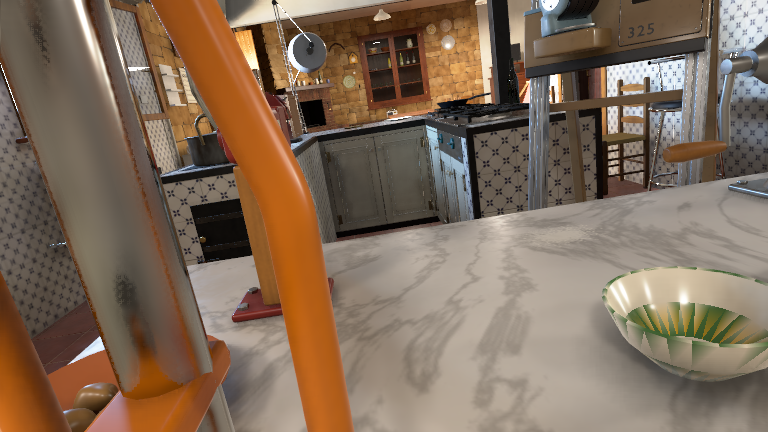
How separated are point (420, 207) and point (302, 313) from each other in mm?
3511

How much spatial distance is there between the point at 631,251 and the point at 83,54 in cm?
58.3

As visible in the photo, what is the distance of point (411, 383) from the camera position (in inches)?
13.98

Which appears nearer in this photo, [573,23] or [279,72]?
[573,23]

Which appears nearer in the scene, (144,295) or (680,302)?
(144,295)

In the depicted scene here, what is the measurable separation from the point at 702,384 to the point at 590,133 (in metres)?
2.015

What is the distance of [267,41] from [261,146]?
9.674 metres

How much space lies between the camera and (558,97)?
5.196 meters

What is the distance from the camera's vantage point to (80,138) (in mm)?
108

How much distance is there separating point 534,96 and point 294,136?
2.324 meters

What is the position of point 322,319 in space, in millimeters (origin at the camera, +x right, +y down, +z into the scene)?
(-19, 32, 132)

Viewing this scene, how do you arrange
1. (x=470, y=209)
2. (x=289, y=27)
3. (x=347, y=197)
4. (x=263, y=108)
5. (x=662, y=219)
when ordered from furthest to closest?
(x=289, y=27) → (x=347, y=197) → (x=470, y=209) → (x=662, y=219) → (x=263, y=108)

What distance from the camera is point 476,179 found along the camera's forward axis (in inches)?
83.31

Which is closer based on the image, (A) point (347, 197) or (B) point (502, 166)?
(B) point (502, 166)

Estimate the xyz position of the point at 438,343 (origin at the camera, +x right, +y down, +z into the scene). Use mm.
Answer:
(52, 121, 406)

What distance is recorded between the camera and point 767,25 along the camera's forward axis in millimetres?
2445

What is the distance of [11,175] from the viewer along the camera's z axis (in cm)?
267.8

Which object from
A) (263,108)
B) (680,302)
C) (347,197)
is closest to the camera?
(263,108)

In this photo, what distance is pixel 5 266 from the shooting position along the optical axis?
2.533 metres

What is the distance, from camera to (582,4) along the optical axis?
1.116 meters

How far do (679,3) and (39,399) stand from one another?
4.581 ft

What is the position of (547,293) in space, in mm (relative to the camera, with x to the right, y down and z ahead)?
(178, 84, 466)

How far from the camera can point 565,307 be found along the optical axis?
1.419 feet
